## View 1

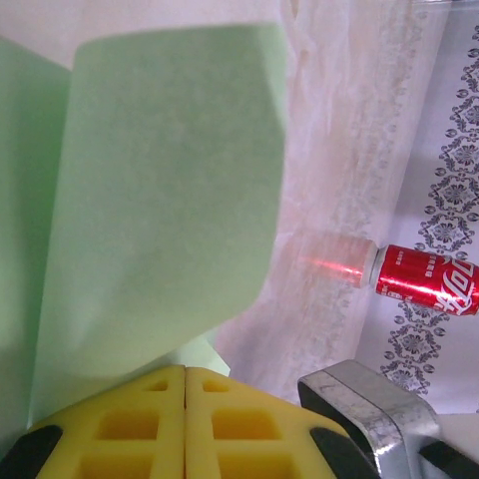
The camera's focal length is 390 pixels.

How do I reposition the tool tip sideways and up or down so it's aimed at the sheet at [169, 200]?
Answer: 0.1 inches left and 2.0 inches up
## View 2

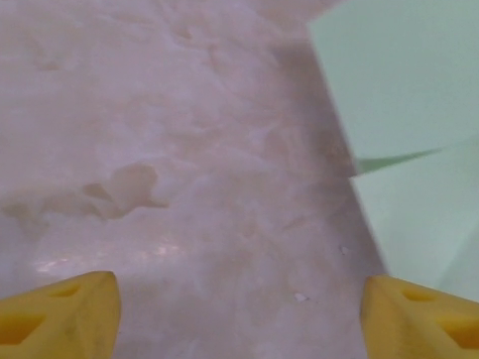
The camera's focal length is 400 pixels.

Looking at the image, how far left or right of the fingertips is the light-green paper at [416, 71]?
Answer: 3.7 inches right
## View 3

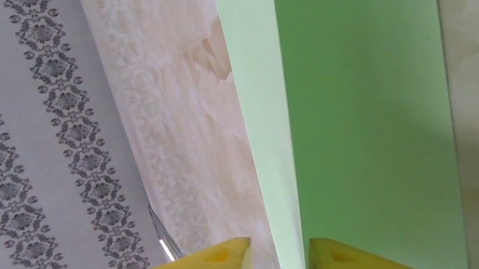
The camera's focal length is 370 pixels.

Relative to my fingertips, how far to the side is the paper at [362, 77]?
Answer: 0.8 inches right
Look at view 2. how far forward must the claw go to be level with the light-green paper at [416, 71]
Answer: Approx. 5.6 inches
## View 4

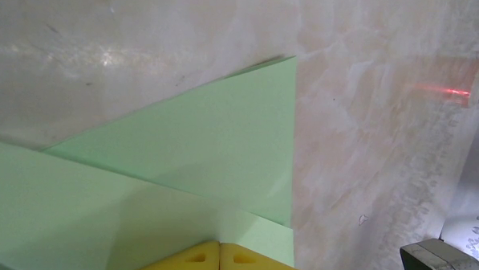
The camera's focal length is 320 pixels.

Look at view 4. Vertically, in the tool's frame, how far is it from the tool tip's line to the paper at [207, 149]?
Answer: 1.4 inches up
